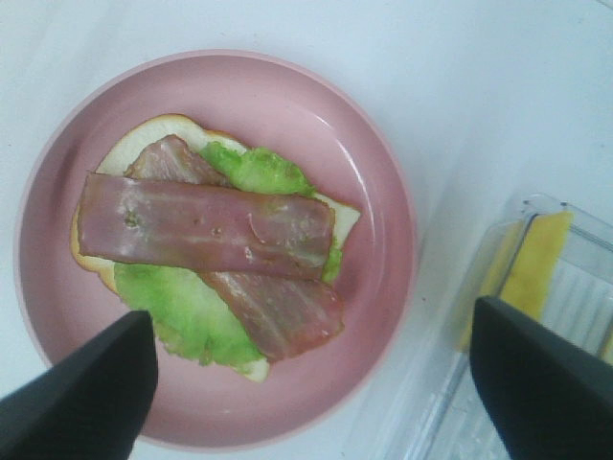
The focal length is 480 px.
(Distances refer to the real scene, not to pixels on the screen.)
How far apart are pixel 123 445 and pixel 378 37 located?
0.26 m

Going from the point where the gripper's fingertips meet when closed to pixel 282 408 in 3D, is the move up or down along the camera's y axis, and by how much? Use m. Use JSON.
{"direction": "down", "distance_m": 0.076}

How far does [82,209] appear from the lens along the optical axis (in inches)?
9.38

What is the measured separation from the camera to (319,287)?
247 mm

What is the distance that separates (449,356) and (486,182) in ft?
0.36

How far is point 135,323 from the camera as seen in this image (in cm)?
10.6

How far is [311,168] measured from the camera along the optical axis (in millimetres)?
278

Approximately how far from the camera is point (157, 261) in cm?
23.9

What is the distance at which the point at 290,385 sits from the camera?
272 millimetres

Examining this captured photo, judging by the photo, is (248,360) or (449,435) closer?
(248,360)

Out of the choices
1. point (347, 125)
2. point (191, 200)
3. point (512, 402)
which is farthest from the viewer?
point (347, 125)

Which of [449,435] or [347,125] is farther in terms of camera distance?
[449,435]

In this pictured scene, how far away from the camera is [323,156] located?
0.910ft

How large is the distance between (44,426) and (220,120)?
21.8cm

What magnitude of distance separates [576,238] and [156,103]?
26.5cm

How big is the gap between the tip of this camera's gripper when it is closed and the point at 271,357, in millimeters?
131

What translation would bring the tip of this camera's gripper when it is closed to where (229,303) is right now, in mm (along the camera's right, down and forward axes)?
(-40, 15, 125)

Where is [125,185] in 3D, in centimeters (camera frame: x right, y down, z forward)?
(-8.9, -1.4, 23.7)

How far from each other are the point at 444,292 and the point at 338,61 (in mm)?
155

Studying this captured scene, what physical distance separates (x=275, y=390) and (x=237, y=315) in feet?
0.19

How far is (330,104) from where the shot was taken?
0.26 metres

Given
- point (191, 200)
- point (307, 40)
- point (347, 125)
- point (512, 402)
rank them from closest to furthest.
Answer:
1. point (512, 402)
2. point (191, 200)
3. point (347, 125)
4. point (307, 40)

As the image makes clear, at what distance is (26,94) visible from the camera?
0.879 feet

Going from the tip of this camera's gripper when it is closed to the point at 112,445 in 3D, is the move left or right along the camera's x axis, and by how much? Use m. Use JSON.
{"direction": "left", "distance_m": 0.038}

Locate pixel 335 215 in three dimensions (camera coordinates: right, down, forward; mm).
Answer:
(16, 1, 260)

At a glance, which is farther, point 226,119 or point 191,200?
point 226,119

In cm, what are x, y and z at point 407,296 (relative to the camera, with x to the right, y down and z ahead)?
(5.4, 4.5, 25.7)
